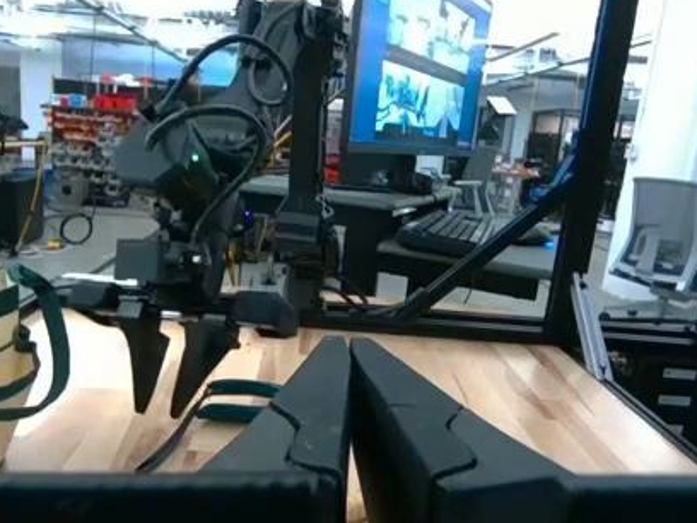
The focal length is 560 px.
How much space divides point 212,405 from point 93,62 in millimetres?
4862

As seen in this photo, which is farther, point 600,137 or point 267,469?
point 600,137

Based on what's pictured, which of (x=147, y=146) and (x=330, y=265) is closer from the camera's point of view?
(x=147, y=146)

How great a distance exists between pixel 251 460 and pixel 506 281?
2.788ft

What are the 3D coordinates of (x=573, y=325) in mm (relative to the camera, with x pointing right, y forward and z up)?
(287, 740, -83)

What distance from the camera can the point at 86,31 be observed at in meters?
4.377

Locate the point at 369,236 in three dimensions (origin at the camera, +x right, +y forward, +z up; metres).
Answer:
(0.040, 1.140, 0.050)

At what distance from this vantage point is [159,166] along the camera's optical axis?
14.88 inches

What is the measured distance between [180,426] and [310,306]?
31.6 cm

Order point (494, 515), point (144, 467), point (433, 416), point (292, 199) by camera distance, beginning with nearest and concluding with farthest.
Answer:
point (494, 515) < point (433, 416) < point (144, 467) < point (292, 199)

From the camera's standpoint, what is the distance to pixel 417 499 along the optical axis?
6.5cm

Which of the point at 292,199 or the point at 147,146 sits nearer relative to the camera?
the point at 147,146

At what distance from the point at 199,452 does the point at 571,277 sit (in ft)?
1.817

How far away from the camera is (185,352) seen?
425mm

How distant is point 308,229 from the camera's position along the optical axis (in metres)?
0.715

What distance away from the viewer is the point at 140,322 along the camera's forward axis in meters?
0.403

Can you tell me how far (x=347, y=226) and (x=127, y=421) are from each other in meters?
0.764

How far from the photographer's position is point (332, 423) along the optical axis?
70 mm

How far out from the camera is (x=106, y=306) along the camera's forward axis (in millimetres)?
415

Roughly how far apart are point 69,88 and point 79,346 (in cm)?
455.9

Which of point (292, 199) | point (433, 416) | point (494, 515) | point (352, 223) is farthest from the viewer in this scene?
point (352, 223)

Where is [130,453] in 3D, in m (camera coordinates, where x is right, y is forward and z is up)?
(-0.159, 0.389, -0.141)

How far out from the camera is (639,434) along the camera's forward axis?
0.498 m
